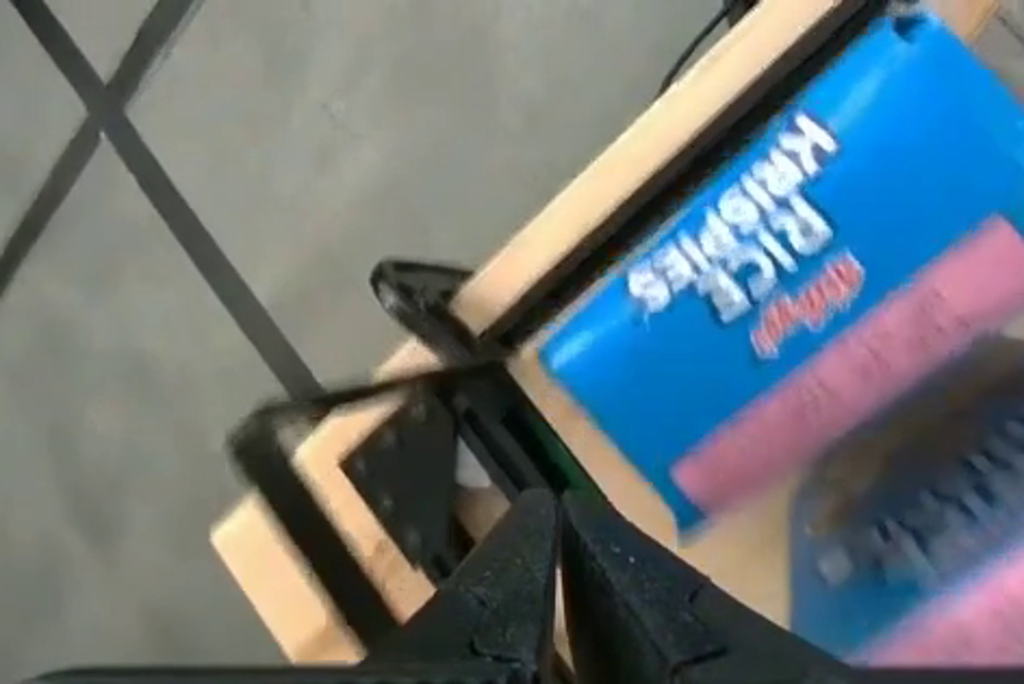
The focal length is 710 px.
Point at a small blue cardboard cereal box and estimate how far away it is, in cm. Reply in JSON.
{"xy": [903, 213], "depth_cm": 9.0}
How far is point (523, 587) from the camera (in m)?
0.072
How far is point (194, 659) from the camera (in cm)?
162.0
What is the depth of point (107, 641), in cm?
174.1
